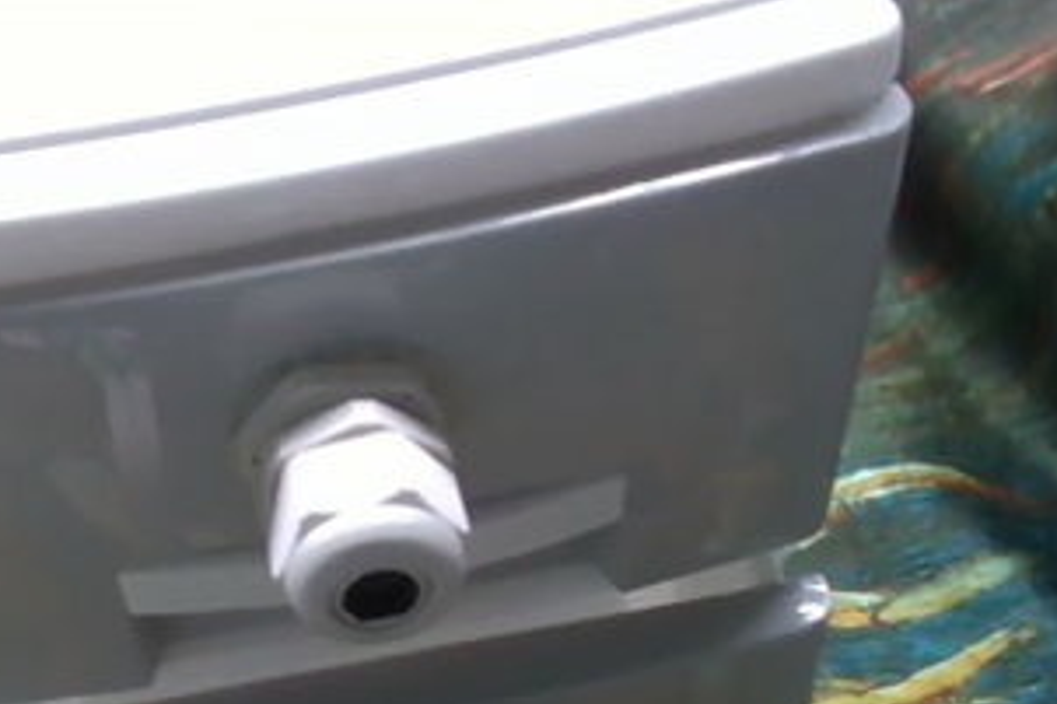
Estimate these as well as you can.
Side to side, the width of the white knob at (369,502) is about 3 cm.
